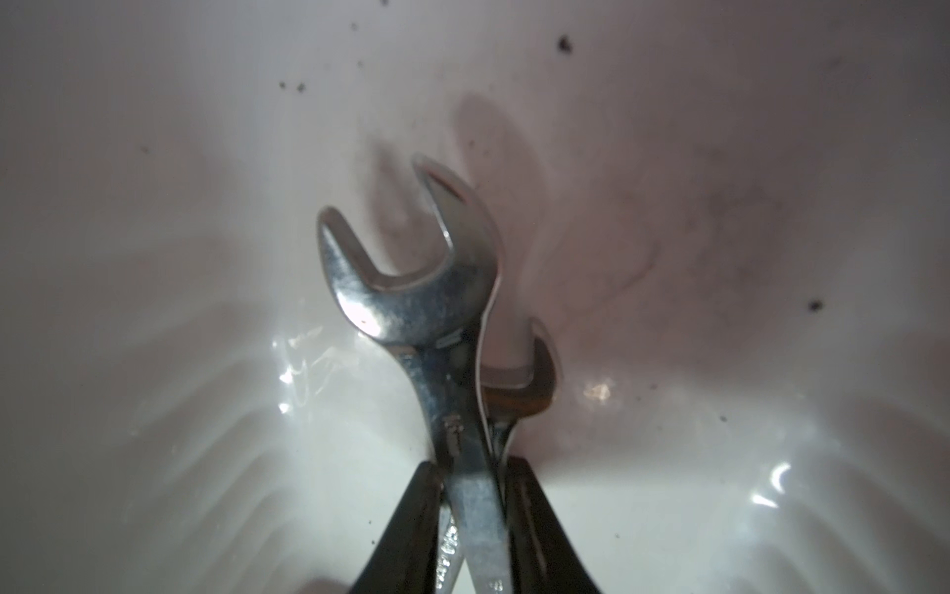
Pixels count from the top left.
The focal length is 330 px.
(1) Move the end effector until it points at the large chrome open-end wrench at (x=420, y=312) — how far in each direction, sideways and vertical (cm)?
Solution: 1.0 centimeters left, 5.4 centimeters up
